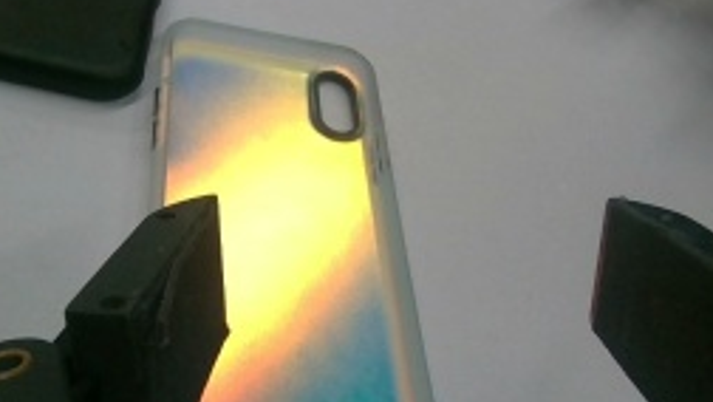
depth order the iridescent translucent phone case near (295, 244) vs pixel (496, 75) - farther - pixel (496, 75)
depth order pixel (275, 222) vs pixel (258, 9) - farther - pixel (258, 9)
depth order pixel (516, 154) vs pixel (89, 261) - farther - pixel (516, 154)
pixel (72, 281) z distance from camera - 6.1 inches
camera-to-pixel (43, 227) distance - 6.3 inches
